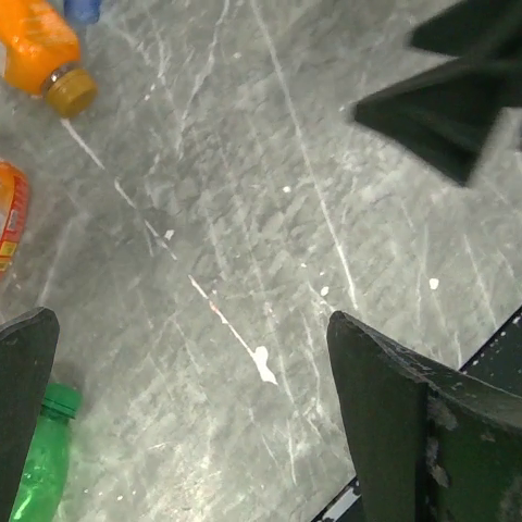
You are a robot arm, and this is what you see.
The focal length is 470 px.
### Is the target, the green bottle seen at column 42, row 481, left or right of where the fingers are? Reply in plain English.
My answer: left.

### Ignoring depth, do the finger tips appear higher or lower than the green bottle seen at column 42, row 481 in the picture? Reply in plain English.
The finger tips are higher in the picture.

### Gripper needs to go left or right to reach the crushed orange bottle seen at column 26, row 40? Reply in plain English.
Going by the photo, left.

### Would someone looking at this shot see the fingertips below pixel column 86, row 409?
No.

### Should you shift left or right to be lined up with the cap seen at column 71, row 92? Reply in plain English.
From what I can see, left.

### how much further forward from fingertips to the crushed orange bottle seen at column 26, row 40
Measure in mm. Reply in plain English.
Around 259mm forward.

